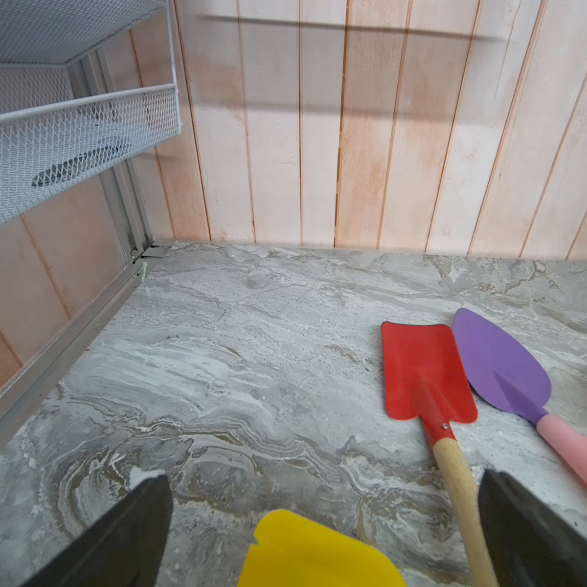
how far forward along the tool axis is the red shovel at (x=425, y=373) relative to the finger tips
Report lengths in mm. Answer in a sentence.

Projected onto the approach axis, the distance from the fingertips to the red shovel at (x=425, y=373) comes to 149 millimeters.

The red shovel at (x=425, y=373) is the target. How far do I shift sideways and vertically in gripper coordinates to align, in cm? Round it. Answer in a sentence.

The alignment correction needed for the red shovel at (x=425, y=373) in the gripper's frame is 8 centimeters to the right and 8 centimeters down.

